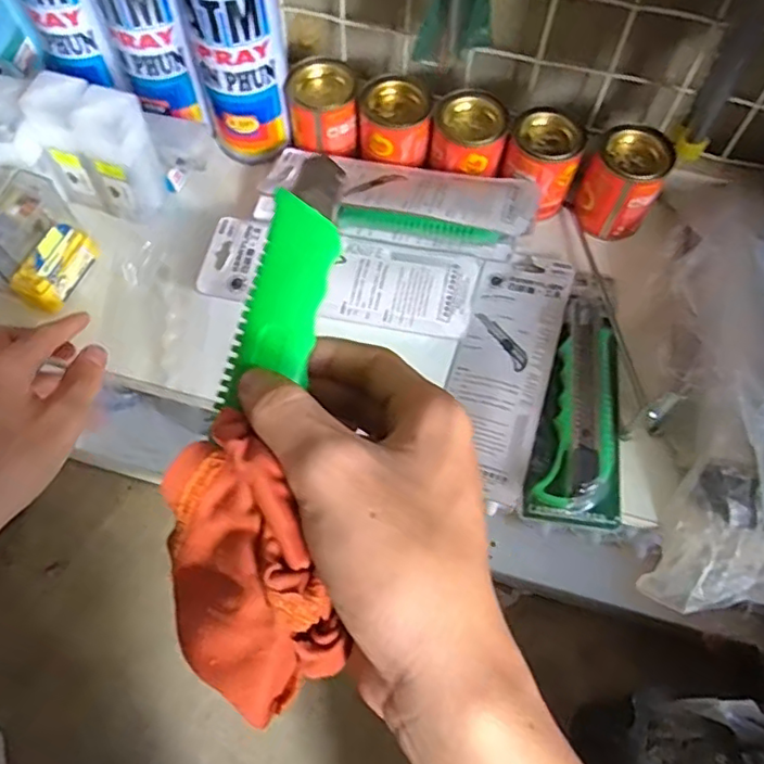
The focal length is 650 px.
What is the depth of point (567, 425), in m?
0.427
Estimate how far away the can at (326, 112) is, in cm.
50.5
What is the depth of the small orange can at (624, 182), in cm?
48.4
